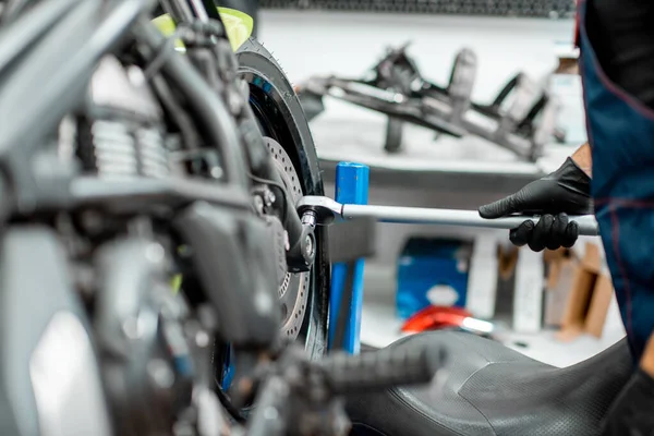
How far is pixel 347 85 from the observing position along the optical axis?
1.99m

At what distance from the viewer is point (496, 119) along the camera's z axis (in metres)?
2.01

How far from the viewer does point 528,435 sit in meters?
0.79

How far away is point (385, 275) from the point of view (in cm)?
238

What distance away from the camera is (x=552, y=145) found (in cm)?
214

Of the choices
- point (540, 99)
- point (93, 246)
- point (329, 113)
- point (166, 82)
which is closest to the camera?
point (93, 246)

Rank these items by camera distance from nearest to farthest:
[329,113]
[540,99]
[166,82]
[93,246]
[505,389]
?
[93,246]
[166,82]
[505,389]
[540,99]
[329,113]

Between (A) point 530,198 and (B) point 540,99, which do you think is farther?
(B) point 540,99

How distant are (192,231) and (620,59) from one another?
407 millimetres

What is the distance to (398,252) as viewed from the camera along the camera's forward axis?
2.35 metres

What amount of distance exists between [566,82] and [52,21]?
195cm

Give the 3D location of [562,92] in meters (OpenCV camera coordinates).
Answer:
(0.78, -0.42, 2.07)

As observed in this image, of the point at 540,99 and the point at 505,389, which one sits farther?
the point at 540,99

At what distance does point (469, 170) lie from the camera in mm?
1768

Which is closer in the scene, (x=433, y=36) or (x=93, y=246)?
(x=93, y=246)

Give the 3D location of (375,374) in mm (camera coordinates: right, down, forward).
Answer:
(32, 103, 413)

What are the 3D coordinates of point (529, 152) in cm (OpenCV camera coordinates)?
(62, -20, 192)

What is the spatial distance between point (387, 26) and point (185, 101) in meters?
1.96

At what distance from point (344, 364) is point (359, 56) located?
82.6 inches

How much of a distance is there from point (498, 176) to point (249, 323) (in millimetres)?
1439

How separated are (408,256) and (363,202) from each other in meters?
0.92

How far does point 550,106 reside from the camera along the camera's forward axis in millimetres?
1951

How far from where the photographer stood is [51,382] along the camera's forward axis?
13.6 inches
